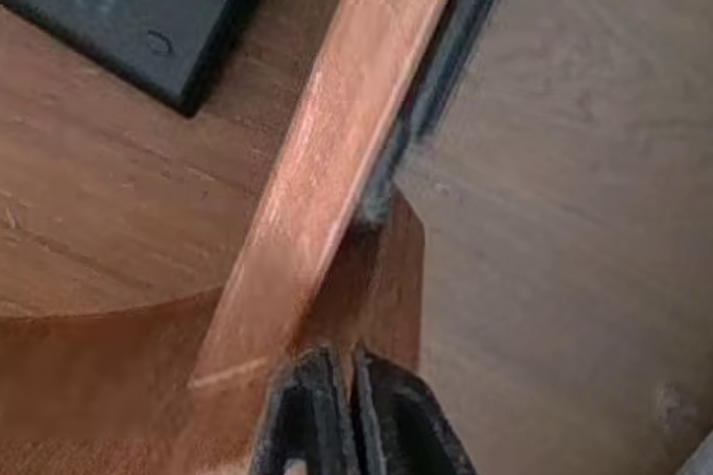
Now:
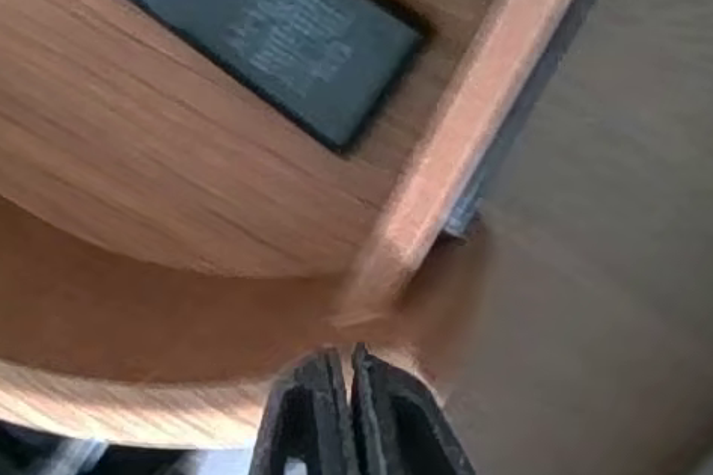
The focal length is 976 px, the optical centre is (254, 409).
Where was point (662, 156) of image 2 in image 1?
[523, 218]
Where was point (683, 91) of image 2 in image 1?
[537, 148]
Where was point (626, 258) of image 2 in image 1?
[499, 329]
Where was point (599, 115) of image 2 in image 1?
[451, 179]
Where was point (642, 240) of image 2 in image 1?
[514, 308]
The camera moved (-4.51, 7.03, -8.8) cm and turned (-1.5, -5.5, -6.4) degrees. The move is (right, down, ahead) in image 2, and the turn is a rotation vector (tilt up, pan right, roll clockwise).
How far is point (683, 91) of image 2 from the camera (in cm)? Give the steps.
Same point in image 1: (537, 148)
Lens distortion: small
With the camera's turn undone = (537, 148) rotated by (1.5, 5.5, 6.4) degrees = (675, 151)
Parallax in y = 151 - 91 = 60 px
Pixels from centre = 151 - 409 = -258 px
Depth = (focal length * move down - pixels from centre * move ahead) / parallax = (976 * 7.03 - (-258) * (-8.8)) / 60 = (6861.28 - 2270.4) / 60 = 4590.88 / 60 = 76.5 cm
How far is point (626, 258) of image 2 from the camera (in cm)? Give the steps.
Same point in image 1: (499, 329)
Lens distortion: small
With the camera's turn undone = (499, 329) rotated by (1.5, 5.5, 6.4) degrees = (611, 335)
Parallax in y = 335 - 258 = 77 px
Pixels from centre = 335 - 409 = -74 px
Depth = (focal length * move down - pixels from centre * move ahead) / parallax = (976 * 7.03 - (-74) * (-8.8)) / 77 = (6861.28 - 651.2) / 77 = 6210.08 / 77 = 80.7 cm
